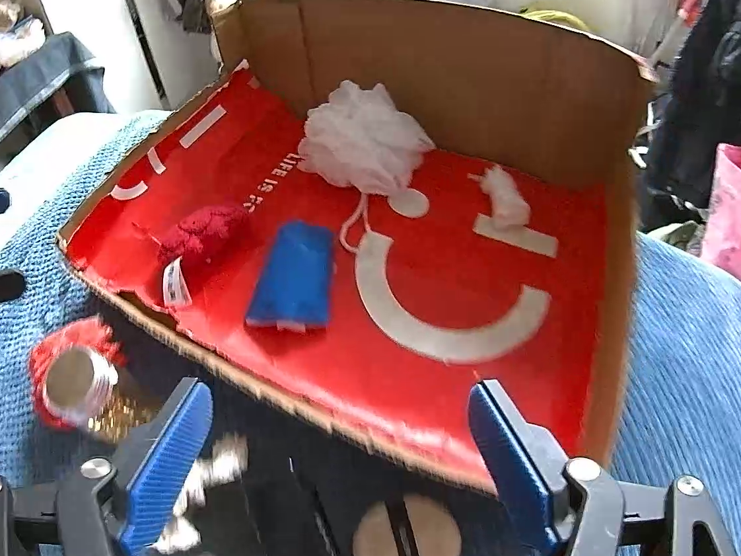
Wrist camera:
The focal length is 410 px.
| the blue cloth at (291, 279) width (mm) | 46 |
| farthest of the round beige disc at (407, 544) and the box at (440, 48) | box |
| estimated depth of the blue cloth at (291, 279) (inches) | 10.1 |
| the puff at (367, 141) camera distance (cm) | 28.6 |
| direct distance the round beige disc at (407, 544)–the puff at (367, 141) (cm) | 25.9 |
